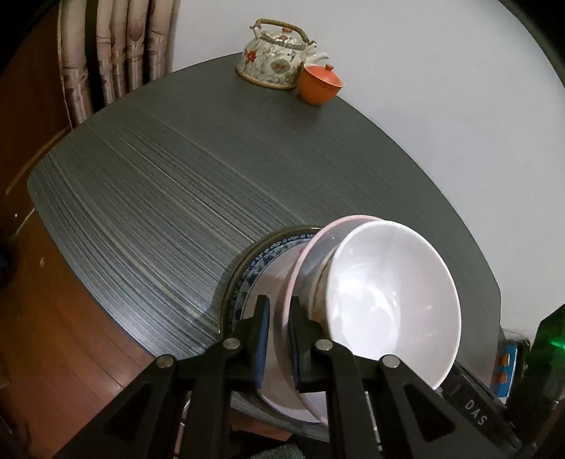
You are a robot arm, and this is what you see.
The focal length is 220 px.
Query: is the point at 399,293 nearer to camera compared to the point at 285,233
Result: Yes
Query: What's the depth to the point at 348,175?
Result: It's roughly 31.5 centimetres from the lens.
Query: How far from the point at 397,136 is the point at 283,195?
Result: They're about 38.0 centimetres apart.
Query: what is distance of the point at 283,195 to the camera
Result: Close to 26.0 centimetres.
Query: How far is the point at 188,133 from where the picture was taken?
Result: It's about 24.8 centimetres away.
Query: Which is more close to camera, the point at 264,137 or the point at 397,136?
Result: The point at 264,137 is closer.
